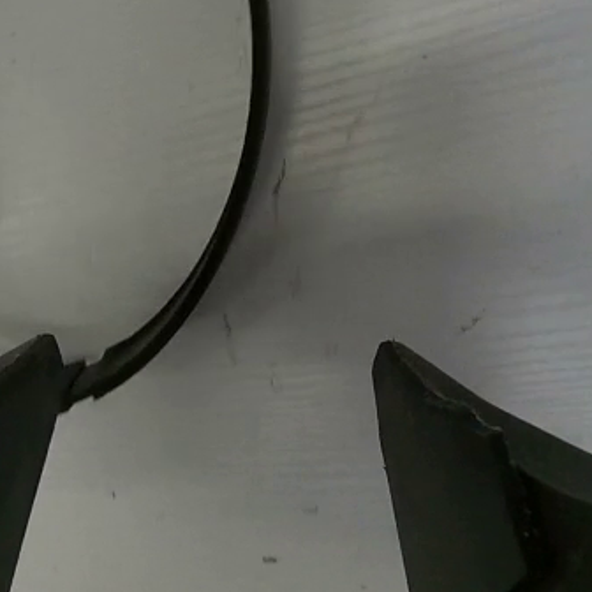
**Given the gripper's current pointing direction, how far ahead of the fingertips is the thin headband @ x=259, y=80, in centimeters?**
6.5 centimeters

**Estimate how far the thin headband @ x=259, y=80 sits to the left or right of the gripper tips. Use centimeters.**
right 0.9 centimeters

